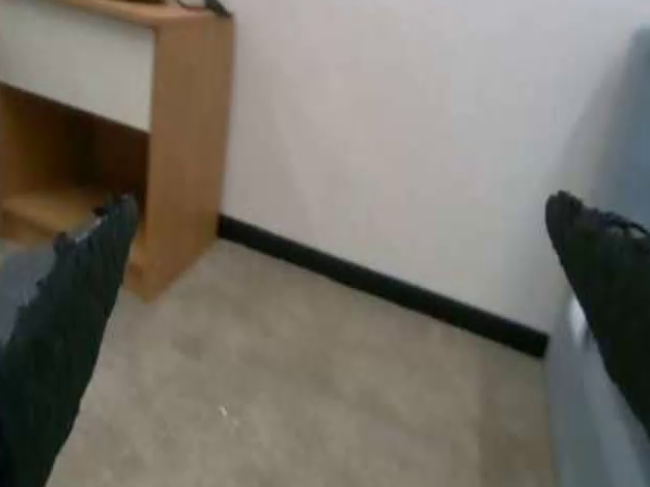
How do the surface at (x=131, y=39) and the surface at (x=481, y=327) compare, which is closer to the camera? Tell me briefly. The surface at (x=131, y=39) sits closer.
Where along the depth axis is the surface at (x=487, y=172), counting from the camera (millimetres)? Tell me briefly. Roughly 1114 millimeters.
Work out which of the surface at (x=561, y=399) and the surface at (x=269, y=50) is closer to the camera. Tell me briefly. The surface at (x=561, y=399) is closest.
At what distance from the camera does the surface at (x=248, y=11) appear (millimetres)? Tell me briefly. 1175 millimeters or so.
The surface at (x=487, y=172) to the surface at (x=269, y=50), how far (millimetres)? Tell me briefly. roughly 544 millimeters
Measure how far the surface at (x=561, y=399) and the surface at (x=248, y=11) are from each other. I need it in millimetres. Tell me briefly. approx 895 millimeters
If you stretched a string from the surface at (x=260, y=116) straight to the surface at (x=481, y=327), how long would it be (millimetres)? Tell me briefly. About 645 millimeters.
